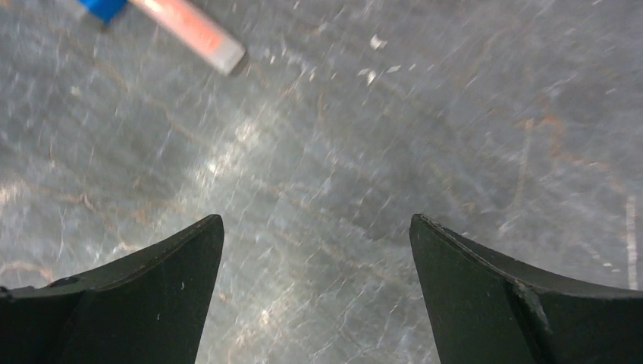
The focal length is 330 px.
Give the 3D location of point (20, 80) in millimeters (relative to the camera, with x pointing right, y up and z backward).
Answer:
(-227, 78, -247)

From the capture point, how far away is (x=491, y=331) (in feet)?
0.260

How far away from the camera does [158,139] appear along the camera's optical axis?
0.243m

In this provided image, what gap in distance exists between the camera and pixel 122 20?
0.242m

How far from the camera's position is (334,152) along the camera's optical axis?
0.237 meters

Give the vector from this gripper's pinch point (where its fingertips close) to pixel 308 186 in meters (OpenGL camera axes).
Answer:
(-0.006, 0.014, -0.089)

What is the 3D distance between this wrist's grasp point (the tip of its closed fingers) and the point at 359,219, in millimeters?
94

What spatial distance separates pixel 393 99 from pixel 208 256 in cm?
16.9

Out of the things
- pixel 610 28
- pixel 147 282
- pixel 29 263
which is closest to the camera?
pixel 147 282

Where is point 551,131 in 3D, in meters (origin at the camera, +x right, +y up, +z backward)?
(0.164, 0.037, -0.230)

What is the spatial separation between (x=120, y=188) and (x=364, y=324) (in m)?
0.208

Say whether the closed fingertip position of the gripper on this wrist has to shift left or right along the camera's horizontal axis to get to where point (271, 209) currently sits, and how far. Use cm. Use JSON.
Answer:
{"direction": "left", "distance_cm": 3.4}

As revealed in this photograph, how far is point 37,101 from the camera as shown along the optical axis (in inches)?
9.71

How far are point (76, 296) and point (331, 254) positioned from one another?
0.190 meters

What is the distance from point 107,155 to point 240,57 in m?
0.125

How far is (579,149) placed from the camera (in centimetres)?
23.0

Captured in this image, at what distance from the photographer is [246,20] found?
0.238 meters

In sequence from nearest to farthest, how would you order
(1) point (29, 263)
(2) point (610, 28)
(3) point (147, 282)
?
(3) point (147, 282) → (2) point (610, 28) → (1) point (29, 263)

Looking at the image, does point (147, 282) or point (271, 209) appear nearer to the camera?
point (147, 282)

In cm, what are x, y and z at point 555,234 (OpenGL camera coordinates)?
(16.8, -3.7, -23.2)

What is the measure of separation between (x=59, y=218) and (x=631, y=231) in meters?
0.419

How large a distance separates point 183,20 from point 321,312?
225 millimetres

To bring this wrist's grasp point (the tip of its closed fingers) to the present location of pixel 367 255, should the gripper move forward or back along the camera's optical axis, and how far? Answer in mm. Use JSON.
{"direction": "forward", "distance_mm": 89}

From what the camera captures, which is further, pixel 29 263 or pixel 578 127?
pixel 29 263

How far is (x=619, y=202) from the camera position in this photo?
230mm

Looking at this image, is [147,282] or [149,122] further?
[149,122]

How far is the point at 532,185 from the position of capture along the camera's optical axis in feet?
0.760
